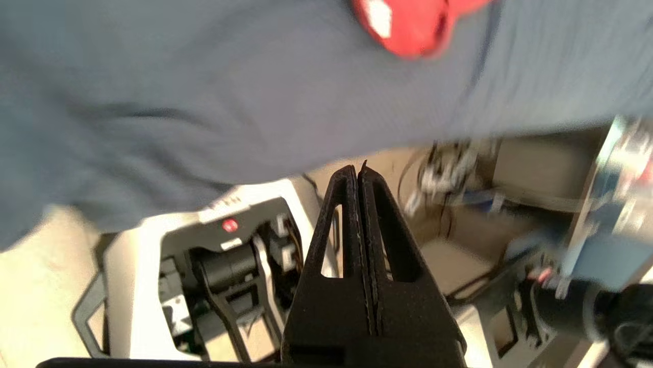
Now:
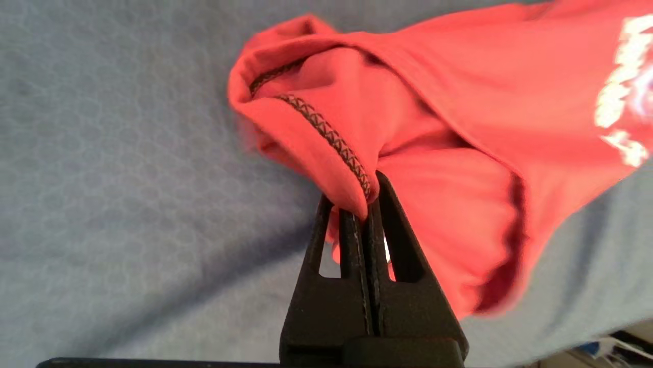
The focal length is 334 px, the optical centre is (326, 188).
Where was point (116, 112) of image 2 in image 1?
out of view
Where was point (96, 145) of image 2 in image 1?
out of view
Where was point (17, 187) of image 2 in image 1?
out of view
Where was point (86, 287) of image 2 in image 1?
out of view
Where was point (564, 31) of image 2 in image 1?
out of view
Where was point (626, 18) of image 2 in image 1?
out of view
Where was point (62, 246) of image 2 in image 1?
out of view
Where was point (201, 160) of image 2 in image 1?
out of view
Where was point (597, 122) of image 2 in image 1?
out of view
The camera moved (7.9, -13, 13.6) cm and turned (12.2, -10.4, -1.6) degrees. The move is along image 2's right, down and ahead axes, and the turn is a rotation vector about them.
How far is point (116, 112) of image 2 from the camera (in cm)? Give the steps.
In image 1: out of view, so can't triangulate
Depth ≈ 12.4 cm
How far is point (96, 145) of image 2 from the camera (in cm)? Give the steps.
In image 1: out of view, so can't triangulate
Depth ≈ 12.2 cm
